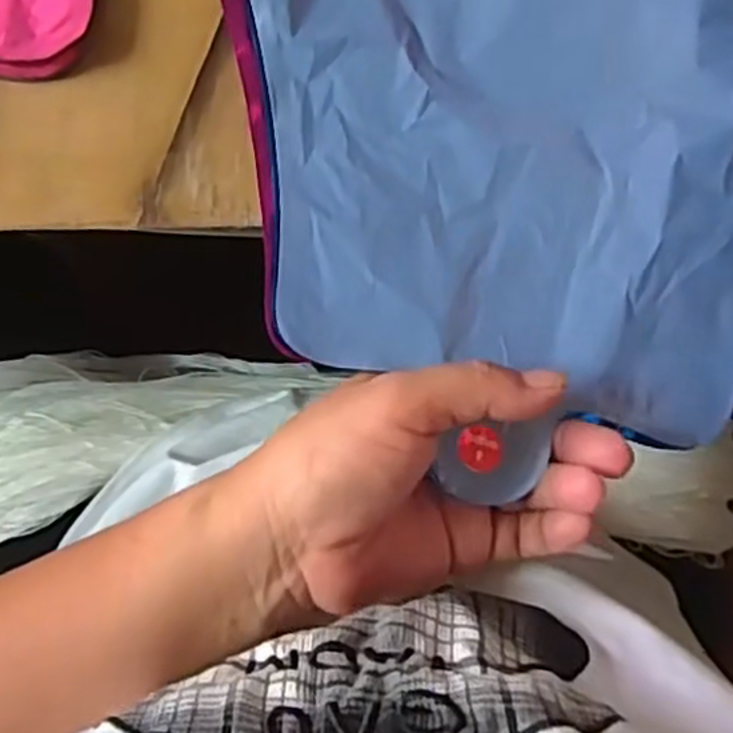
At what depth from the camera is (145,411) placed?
461mm

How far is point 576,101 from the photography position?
0.323 meters

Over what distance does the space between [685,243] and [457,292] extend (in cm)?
8.4

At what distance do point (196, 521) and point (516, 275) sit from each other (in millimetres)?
142

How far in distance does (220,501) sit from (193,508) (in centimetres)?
1.0

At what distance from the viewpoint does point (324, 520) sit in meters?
0.285

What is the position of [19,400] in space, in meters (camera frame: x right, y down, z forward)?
(-0.193, 0.018, 0.463)

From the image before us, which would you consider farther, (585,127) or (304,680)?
(585,127)

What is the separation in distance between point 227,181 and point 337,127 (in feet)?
0.154

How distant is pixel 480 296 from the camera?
12.56 inches

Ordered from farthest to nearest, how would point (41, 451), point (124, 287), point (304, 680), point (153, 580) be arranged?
point (124, 287) > point (41, 451) > point (153, 580) > point (304, 680)

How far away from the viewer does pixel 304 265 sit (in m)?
0.311

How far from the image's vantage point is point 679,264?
32.5 centimetres

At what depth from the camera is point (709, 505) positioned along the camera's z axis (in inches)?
21.07

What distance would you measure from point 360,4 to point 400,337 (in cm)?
12.8

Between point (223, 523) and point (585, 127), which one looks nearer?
point (223, 523)

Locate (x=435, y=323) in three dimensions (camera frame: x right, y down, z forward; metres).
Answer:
(0.023, -0.018, 0.316)

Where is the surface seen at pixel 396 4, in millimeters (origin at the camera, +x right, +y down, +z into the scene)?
(11, -141, 318)

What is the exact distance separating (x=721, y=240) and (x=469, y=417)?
0.120 m

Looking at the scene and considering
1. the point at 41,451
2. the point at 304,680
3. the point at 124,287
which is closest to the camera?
the point at 304,680

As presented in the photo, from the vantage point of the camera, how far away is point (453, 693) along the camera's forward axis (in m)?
0.227

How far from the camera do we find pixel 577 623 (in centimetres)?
32.3

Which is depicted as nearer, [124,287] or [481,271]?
[481,271]
